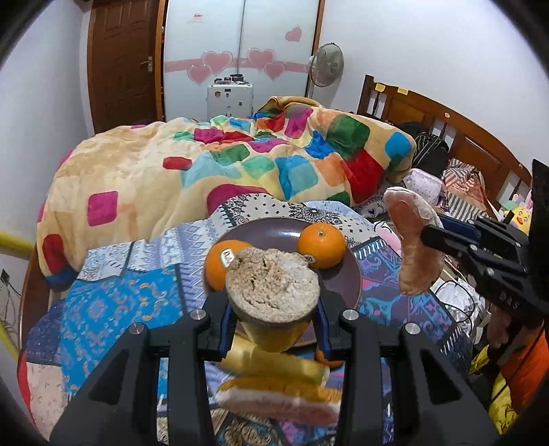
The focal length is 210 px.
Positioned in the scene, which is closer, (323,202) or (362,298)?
(362,298)

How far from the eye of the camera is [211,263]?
0.20 meters

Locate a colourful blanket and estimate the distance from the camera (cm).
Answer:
[240,161], 57.2 cm

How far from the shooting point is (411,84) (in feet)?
3.18

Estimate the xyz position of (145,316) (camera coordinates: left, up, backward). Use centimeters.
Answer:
(15.4, -11.3, -19.8)

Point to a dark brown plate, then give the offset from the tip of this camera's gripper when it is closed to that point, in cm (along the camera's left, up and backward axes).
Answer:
(268, 230), offset (1.0, 2.2, -18.0)

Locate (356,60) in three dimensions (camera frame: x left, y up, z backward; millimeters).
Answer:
(-681, 1351, -1290)

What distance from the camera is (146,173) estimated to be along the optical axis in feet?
1.44

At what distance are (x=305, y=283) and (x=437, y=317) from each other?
27.6cm

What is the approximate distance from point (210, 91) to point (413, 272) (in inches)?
65.56

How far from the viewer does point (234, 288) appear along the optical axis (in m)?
0.09

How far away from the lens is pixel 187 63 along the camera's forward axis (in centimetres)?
131.2

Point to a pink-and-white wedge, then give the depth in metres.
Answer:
(278, 399), 0.119 metres

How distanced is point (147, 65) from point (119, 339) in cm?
255.3

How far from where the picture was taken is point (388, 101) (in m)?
1.17

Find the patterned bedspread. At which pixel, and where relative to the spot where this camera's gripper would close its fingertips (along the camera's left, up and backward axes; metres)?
(120,298), offset (0.199, -0.065, -0.074)

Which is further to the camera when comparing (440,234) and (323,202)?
(323,202)

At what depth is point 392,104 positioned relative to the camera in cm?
115.7

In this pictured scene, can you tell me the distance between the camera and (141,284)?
22.6cm

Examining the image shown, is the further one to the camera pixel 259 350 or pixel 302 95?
pixel 302 95

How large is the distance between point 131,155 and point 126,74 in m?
1.97
